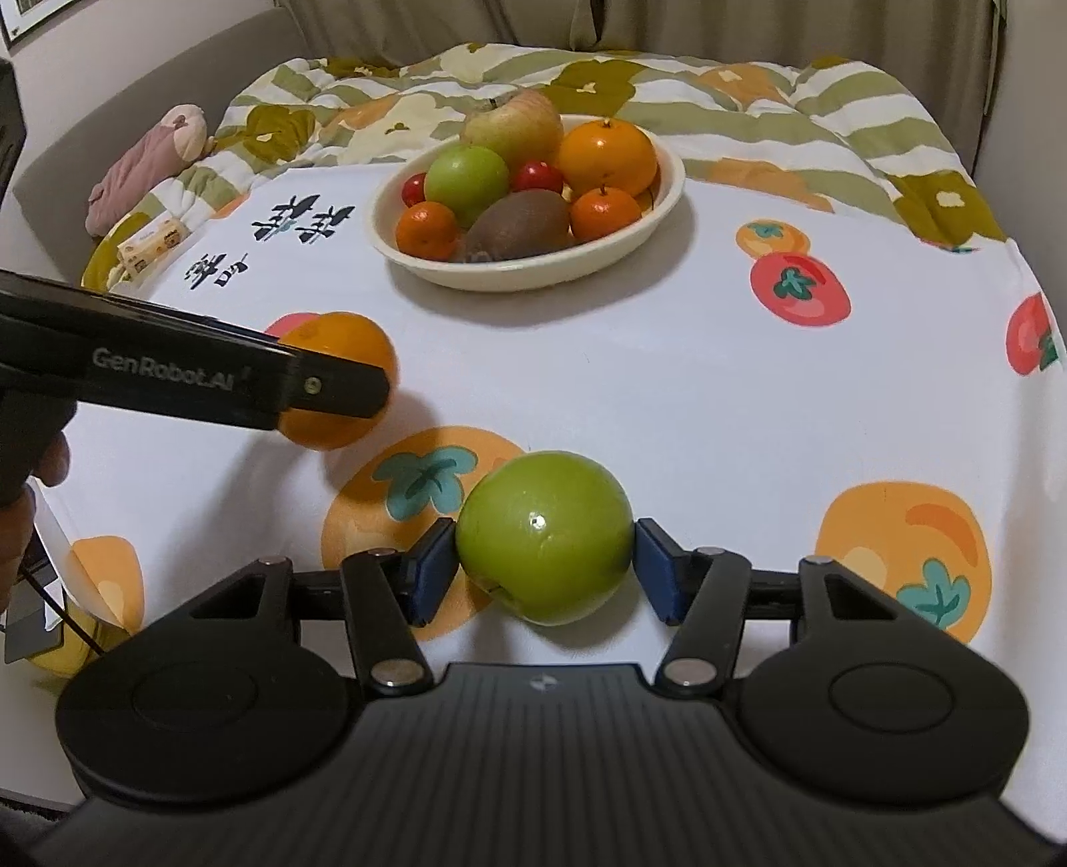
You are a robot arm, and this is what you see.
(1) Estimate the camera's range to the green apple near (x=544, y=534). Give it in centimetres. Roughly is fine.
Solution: About 12cm.
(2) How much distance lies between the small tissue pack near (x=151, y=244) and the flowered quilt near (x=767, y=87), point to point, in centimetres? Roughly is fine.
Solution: It comes to 133cm.
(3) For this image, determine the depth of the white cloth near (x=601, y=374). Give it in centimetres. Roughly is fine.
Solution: Around 22cm.
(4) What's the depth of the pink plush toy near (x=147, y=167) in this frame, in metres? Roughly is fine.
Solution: Approximately 0.80m.
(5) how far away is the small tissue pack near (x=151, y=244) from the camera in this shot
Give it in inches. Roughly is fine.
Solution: 29in.
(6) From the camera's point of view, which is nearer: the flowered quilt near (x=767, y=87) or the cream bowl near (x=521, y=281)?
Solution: The cream bowl is closer to the camera.
